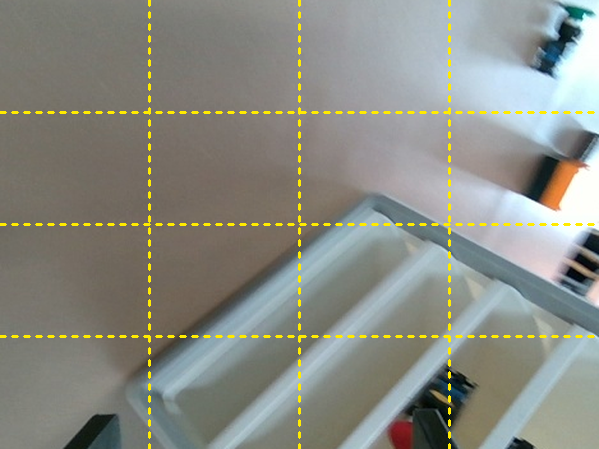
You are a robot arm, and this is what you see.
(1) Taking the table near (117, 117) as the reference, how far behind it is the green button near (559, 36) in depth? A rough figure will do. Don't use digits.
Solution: thirteen inches
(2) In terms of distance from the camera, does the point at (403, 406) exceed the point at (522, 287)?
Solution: no
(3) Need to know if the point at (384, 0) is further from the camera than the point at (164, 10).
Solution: yes
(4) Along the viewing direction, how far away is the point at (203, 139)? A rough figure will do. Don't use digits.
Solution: thirteen inches
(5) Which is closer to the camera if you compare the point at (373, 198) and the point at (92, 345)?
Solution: the point at (92, 345)
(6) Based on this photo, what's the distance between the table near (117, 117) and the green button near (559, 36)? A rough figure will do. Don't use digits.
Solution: twenty-three inches
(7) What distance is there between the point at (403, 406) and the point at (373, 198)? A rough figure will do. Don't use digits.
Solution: eight inches
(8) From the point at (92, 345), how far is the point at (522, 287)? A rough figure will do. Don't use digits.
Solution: thirteen inches
